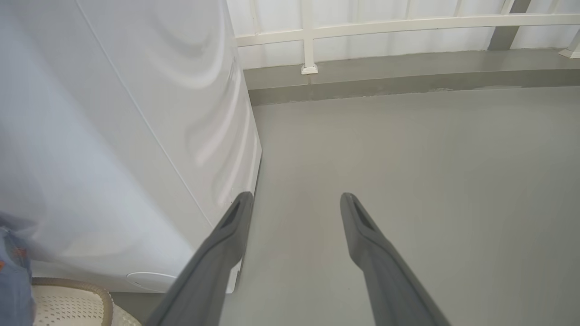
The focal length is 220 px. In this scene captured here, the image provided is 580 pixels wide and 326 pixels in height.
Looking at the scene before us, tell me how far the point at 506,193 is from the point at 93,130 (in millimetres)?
718

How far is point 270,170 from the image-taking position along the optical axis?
654 mm

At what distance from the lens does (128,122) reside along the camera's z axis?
18.2 cm

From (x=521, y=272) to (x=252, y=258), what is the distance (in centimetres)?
49.0

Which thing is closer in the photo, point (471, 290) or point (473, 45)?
point (471, 290)

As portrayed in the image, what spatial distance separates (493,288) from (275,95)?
856 mm

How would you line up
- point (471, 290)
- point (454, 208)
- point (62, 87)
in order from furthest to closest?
point (454, 208), point (471, 290), point (62, 87)

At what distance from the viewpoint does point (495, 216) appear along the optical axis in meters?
0.461

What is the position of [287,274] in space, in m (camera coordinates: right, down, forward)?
(-0.006, 0.180, 0.434)

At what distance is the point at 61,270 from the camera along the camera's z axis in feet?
1.161

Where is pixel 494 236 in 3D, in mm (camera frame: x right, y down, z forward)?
(400, 107, 433)

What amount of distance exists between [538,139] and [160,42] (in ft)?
2.955

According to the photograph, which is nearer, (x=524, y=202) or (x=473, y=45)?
(x=524, y=202)

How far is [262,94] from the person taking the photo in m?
0.907

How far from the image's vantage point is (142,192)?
0.198 m

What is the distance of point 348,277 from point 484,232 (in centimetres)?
29.5

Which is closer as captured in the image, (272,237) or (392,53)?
(272,237)

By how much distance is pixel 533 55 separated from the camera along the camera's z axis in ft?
2.754

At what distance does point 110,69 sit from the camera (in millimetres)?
165

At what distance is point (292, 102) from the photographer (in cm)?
89.9

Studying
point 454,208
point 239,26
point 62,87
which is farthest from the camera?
point 239,26

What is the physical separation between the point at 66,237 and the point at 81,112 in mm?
217

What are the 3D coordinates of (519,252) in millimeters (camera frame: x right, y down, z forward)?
(422, 130, 400)
